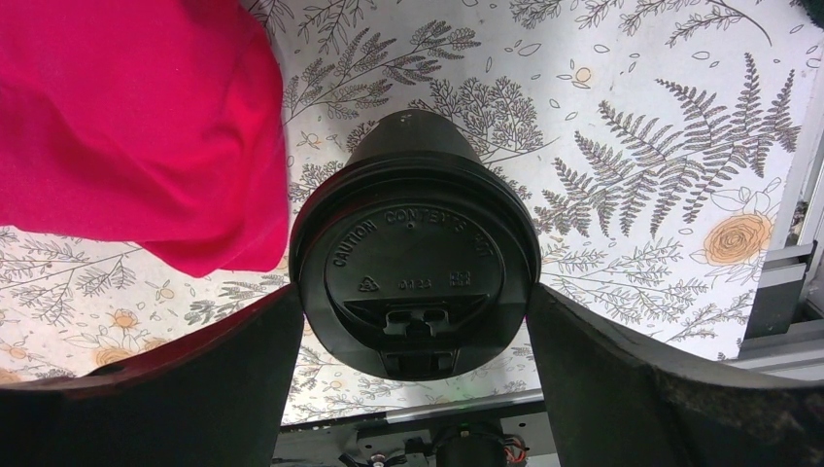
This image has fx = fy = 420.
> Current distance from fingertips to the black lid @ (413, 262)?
Around 0.018 meters
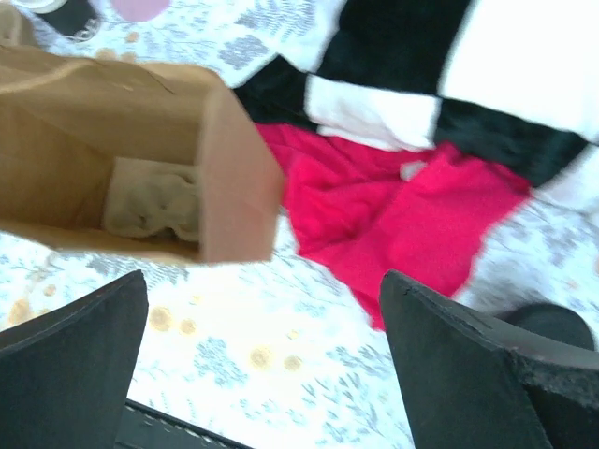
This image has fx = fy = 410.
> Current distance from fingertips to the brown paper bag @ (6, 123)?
Around 0.365 meters
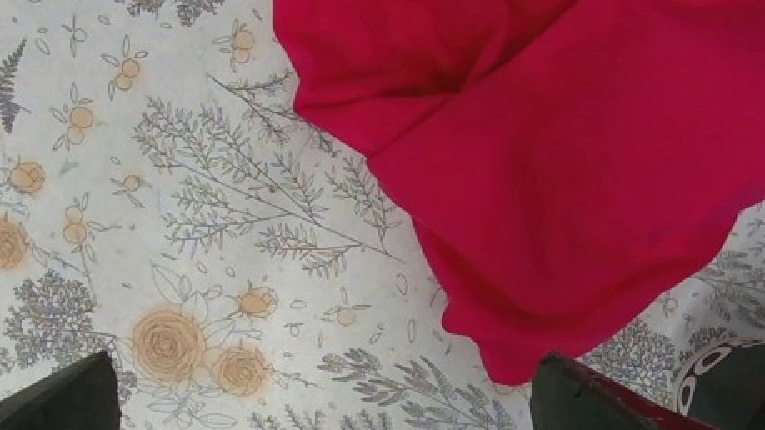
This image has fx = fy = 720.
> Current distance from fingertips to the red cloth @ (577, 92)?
Around 0.231 meters
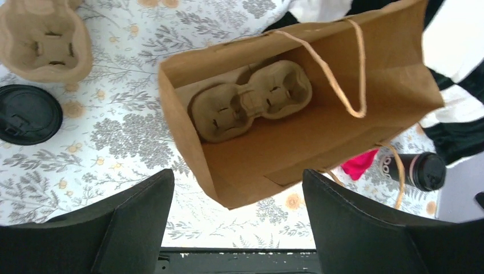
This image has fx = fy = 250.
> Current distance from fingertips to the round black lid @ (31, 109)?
Around 0.406 meters
